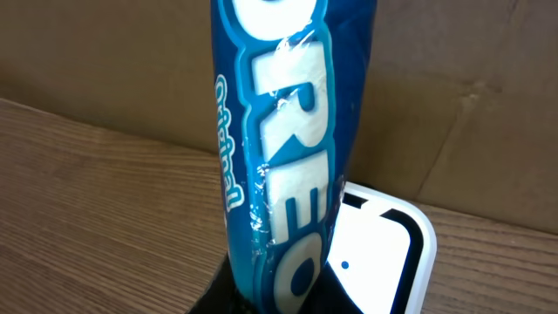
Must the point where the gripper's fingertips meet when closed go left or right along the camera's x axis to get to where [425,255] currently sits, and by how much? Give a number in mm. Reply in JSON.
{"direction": "right", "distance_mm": 79}

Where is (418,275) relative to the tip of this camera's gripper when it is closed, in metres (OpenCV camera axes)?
(0.074, 0.028, 0.052)

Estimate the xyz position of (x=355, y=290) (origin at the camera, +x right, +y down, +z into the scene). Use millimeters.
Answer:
(43, 74, 153)

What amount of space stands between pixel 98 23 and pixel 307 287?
26.9cm

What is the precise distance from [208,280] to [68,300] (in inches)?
5.06

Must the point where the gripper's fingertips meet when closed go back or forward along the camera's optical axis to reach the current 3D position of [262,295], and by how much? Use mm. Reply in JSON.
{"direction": "back", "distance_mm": 37}

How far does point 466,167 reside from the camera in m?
0.209

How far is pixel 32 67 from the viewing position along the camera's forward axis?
332 mm

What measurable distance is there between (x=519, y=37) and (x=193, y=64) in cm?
20.7

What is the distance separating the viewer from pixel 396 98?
7.29 inches

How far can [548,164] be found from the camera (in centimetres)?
18.1

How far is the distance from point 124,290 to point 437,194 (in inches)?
11.30

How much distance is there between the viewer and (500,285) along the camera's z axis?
20.7 cm

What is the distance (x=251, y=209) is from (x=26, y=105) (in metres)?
0.528

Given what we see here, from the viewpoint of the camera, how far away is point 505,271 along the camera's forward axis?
21.2cm

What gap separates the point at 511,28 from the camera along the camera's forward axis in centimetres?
13.2

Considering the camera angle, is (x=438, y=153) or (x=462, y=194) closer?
(x=438, y=153)

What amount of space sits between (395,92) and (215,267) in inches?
7.89

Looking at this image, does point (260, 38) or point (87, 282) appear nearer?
point (260, 38)

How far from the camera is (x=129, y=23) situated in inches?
8.62

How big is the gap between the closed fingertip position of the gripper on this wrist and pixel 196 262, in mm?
182

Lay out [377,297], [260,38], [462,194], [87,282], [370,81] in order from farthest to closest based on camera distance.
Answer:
[87,282], [462,194], [370,81], [377,297], [260,38]

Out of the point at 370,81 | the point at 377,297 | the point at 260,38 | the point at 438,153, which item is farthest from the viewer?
the point at 438,153

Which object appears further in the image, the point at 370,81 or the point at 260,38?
the point at 370,81

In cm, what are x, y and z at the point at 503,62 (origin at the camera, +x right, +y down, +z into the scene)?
(11.7, -4.8, 14.4)

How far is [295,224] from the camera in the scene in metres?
0.056

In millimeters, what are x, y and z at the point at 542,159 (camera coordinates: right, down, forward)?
(171, 2, 180)
